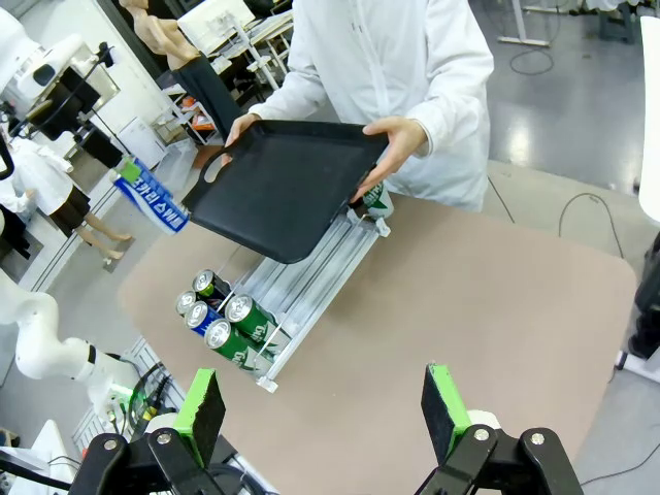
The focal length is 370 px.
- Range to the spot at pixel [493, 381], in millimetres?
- I'd estimate 485 mm.
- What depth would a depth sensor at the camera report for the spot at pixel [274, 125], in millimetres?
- Maybe 732 mm.
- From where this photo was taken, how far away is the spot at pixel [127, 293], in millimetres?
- Approximately 1012 mm.
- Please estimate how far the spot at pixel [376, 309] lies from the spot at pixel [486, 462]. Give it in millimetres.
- 561 mm or so.
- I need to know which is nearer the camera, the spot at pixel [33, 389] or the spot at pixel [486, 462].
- The spot at pixel [486, 462] is nearer the lens.
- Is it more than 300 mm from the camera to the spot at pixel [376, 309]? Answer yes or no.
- yes
